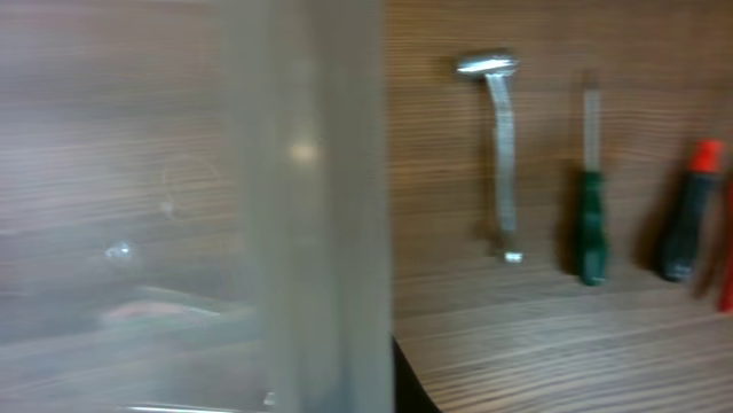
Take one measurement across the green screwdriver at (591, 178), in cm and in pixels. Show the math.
Real size ≈ 13.5 cm
Endpoints: (591, 73), (591, 285)
Size in pixels = 285 - 73 = 212 px
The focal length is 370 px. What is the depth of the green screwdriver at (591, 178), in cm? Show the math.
Depth = focal length * real size / size in pixels = 370 * 13.5 / 212 = 23.6 cm
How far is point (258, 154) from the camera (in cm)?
20.4
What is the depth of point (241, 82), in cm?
19.9
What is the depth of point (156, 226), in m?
0.198
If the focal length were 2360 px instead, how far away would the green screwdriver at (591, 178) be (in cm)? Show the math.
Depth = focal length * real size / size in pixels = 2360 * 13.5 / 212 = 150.3 cm
